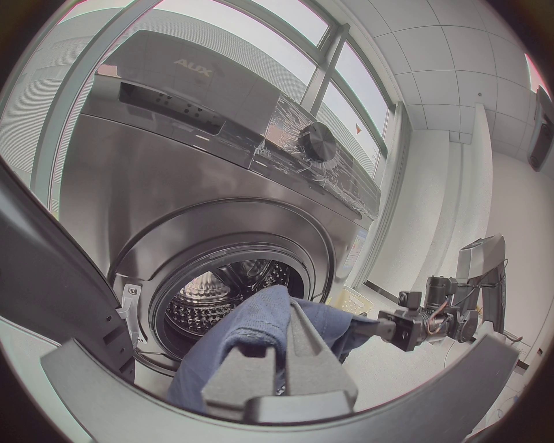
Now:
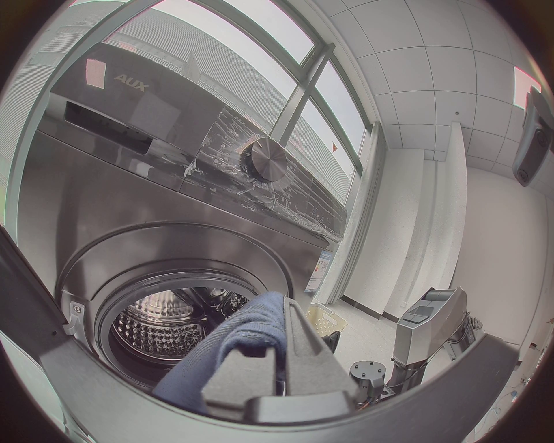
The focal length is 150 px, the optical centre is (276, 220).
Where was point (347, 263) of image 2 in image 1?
[372, 248]
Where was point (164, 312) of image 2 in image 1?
[202, 294]
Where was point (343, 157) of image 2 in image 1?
[367, 139]
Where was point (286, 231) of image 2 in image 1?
[332, 208]
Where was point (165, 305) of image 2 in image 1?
[202, 287]
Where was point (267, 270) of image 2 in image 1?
[315, 244]
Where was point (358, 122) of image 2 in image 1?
[380, 103]
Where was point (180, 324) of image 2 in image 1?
[217, 304]
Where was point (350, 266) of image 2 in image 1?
[375, 251]
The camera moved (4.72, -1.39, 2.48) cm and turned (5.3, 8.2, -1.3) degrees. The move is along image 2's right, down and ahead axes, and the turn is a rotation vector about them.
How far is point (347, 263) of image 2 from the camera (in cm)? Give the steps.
Same point in image 1: (372, 248)
Lens distortion: too large to triangulate
Depth by eye ≈ 185.9 cm
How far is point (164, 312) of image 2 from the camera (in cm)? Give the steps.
Same point in image 1: (202, 294)
Lens distortion: too large to triangulate
Depth by eye ≈ 39.0 cm
